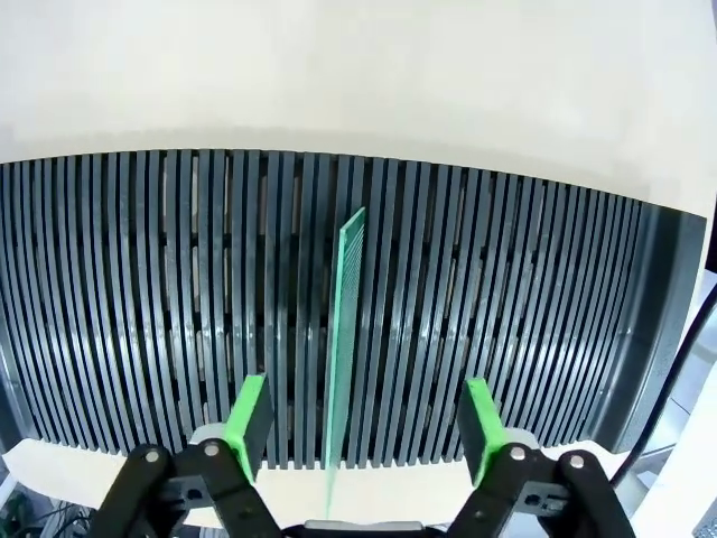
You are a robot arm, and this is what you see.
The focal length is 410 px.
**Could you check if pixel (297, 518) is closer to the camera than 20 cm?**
No.

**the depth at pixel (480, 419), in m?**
0.115 m.

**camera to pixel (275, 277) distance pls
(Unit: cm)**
18.8 cm.

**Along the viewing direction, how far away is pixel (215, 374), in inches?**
7.8 in.

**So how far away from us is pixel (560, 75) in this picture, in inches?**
7.7 in.

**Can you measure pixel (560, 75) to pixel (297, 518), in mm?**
348 mm.

